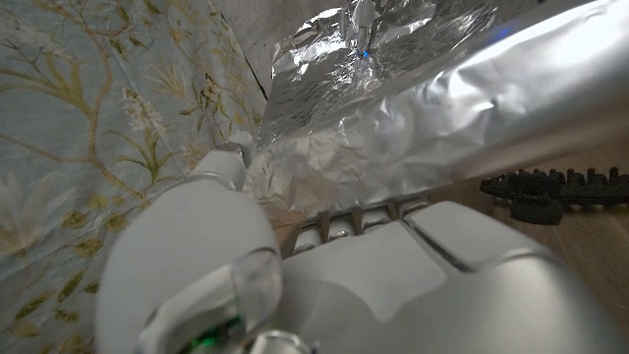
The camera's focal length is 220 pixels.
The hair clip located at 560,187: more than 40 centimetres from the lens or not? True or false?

False

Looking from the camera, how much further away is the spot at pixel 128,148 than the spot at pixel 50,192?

9.7 centimetres

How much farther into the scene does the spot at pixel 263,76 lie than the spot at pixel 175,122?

38.9 centimetres

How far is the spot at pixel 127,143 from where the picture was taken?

42.1 centimetres

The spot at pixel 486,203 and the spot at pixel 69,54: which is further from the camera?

The spot at pixel 69,54

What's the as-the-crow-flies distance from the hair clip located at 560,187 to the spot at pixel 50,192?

64.5 centimetres

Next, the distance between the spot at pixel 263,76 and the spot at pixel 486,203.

86.7 centimetres

